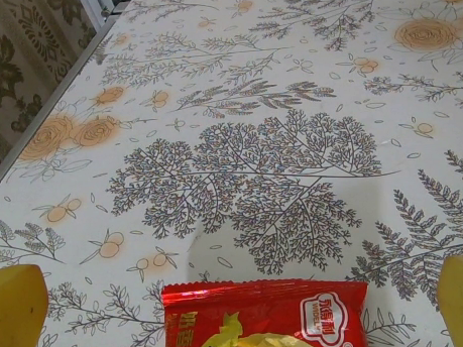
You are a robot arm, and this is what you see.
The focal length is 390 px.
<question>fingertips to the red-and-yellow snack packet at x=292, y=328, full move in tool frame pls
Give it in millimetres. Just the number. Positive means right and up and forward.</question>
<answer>[19, -53, 29]</answer>
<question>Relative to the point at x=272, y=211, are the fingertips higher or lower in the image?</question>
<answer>lower</answer>
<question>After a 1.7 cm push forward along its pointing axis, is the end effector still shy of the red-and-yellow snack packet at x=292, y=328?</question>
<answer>yep</answer>
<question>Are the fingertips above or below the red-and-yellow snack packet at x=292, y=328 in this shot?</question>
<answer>above</answer>
